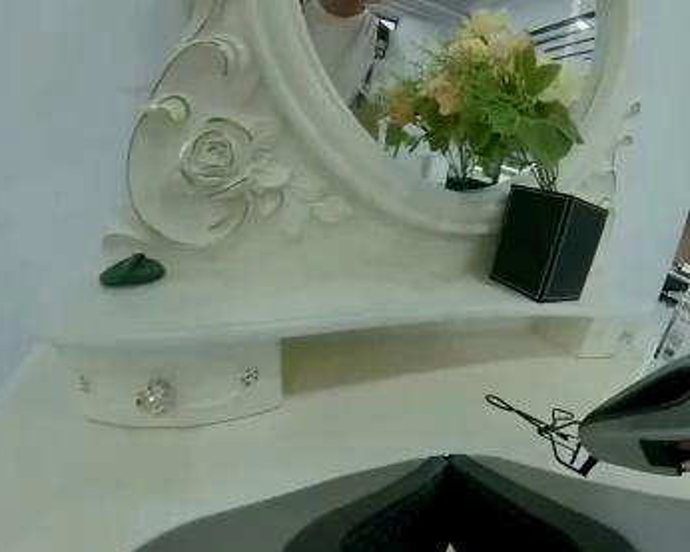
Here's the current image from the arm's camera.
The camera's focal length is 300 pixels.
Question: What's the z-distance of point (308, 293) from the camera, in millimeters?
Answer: Roughly 251 mm.

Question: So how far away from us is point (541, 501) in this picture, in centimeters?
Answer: Point (541, 501) sits about 5.1 cm away.

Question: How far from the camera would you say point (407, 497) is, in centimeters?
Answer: 6.7 cm.

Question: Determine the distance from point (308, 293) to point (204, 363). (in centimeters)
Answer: About 9.3 cm.

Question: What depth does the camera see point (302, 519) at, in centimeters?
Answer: Around 6.2 cm.

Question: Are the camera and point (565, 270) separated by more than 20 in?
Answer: No

